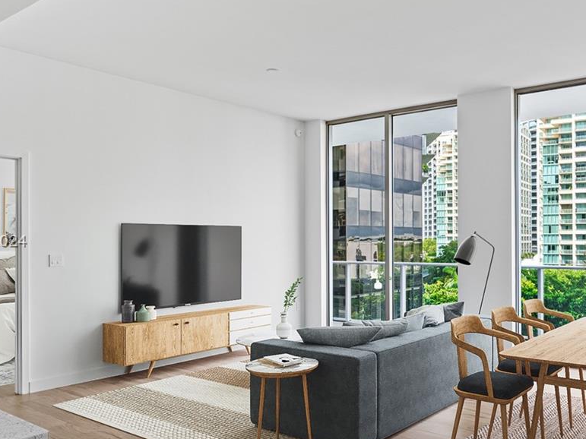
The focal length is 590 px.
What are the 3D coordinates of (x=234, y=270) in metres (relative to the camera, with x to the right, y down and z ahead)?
(-0.63, 0.58, 6.88)

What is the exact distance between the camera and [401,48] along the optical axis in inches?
186

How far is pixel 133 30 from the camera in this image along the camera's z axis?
460cm

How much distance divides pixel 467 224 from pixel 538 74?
1697mm

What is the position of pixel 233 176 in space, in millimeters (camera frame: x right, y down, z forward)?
(-636, -482, 6971)

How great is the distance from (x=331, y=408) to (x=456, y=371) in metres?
1.25

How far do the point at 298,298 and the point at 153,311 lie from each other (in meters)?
2.24

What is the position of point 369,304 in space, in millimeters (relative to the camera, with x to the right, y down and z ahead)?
(972, 1068, 7295)

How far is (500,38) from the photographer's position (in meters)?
4.36

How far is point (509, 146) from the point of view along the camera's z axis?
5.73 meters

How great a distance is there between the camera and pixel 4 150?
5.22 meters

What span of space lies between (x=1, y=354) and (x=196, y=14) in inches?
164

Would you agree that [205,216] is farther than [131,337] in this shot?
Yes

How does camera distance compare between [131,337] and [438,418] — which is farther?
[131,337]

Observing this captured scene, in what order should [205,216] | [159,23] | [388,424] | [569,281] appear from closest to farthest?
[388,424] → [159,23] → [569,281] → [205,216]

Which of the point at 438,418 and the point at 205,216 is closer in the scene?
the point at 438,418

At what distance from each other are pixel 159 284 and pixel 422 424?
3230mm

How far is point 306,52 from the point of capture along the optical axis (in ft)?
16.2

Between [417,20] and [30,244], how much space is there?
3616 mm

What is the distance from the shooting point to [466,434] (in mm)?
3655

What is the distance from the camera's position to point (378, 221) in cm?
722

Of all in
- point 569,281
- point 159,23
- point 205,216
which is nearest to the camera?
point 159,23

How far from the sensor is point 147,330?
224 inches
